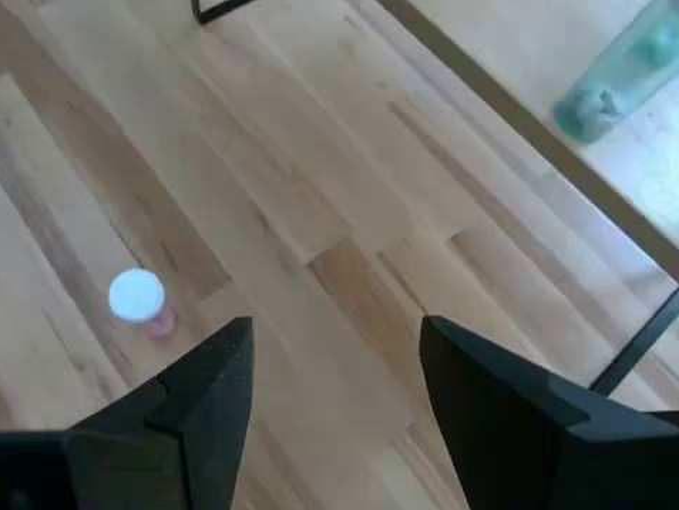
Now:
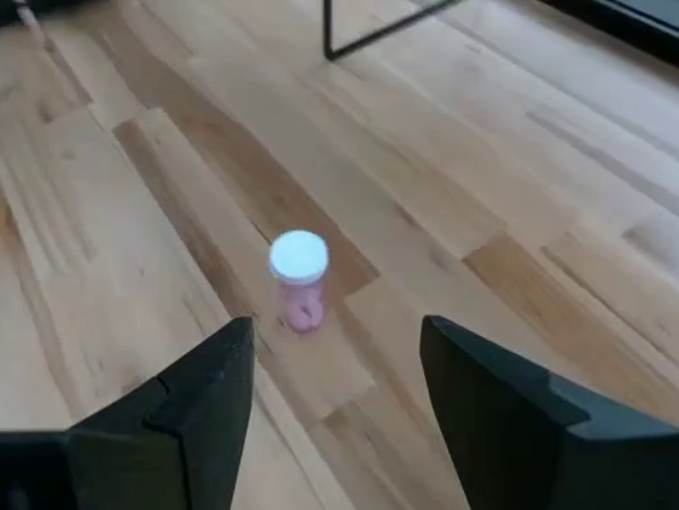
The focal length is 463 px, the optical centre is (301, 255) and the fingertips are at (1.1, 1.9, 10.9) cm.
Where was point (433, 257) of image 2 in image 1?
[281, 261]
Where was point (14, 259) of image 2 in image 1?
out of view
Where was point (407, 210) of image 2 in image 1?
[264, 211]
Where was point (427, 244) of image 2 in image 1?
[278, 248]
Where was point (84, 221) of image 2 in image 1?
out of view
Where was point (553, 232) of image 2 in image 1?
[391, 238]
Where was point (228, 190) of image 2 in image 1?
[85, 184]
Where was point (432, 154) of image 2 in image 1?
[294, 149]
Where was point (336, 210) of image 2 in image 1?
[195, 209]
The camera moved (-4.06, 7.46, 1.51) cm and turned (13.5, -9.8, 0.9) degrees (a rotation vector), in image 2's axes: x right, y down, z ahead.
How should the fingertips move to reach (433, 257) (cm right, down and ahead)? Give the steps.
In image 1: (281, 261)
Lens distortion: small
Without the rotation = (281, 261) rotated by (-13.5, 9.8, -0.9) degrees = (363, 373)
Parallax in y = 373 - 257 = 116 px
Pixels from centre = 373 - 255 = 118 px
Depth = (focal length · move down - pixels from centre · move ahead) / parallax = (463 · 7.46 - 118 · 1.51) / 116 = (3453.98 - 178.18) / 116 = 3275.8 / 116 = 28.2 cm
Right of the camera = (x - centre x) · depth / focal length = (433 - 301) · 28.2 / 463 = 8.0 cm
Down from the camera = (y - centre y) · depth / focal length = (257 - 255) · 28.2 / 463 = 0.1 cm
From the fingertips = (right, down, depth) - fingertips = (8.0, 0.1, 28.2) - (1.1, 1.9, 10.9) = (6.9, -1.8, 17.3) cm
Between the fingers? no
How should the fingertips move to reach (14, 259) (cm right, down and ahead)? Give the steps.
In image 1: out of view, so can't triangulate
Estimated depth ≈ 29.3 cm
Right of the camera ≈ -18.4 cm
Down from the camera ≈ 0.3 cm
From the fingertips = (right, down, depth) - fingertips = (-18.4, 0.3, 29.3) - (1.1, 1.9, 10.9) = (-19.5, -1.6, 18.4) cm
Between the fingers? no
